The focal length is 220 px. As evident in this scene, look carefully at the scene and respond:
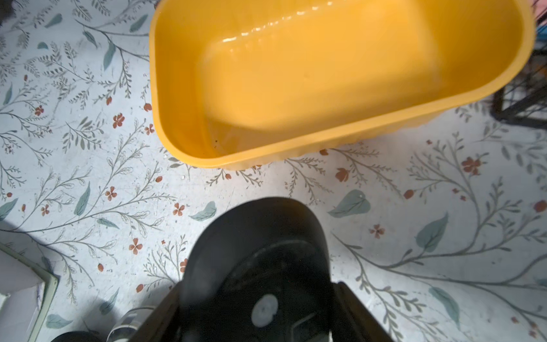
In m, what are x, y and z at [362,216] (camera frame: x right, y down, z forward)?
(0.073, 0.035, 0.183)

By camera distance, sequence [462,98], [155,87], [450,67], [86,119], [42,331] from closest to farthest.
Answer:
[462,98] → [155,87] → [450,67] → [42,331] → [86,119]

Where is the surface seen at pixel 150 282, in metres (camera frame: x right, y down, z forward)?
(-0.115, 0.098, 0.200)

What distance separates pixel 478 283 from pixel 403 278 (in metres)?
0.048

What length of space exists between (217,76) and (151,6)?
157 mm

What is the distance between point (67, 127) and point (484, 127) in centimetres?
43.3

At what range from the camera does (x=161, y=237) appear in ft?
0.679

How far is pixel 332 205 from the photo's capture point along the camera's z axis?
0.620 ft

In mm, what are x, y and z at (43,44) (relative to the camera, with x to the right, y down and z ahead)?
(-335, -171, 297)

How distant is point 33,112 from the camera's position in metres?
0.272

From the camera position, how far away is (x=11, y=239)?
23.3 cm

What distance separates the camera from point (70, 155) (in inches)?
9.71

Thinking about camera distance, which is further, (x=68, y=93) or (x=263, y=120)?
(x=68, y=93)

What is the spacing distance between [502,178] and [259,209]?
0.677ft

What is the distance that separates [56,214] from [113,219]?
0.253 ft

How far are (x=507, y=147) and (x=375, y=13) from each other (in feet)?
0.507

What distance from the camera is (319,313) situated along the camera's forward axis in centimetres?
8.1

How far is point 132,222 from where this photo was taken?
21.5cm

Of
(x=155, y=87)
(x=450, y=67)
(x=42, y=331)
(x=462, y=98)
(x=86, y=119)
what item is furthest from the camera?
(x=86, y=119)

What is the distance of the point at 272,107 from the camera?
0.214 m

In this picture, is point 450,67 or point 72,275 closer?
point 450,67

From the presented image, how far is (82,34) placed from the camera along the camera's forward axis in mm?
288

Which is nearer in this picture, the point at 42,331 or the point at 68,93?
the point at 42,331
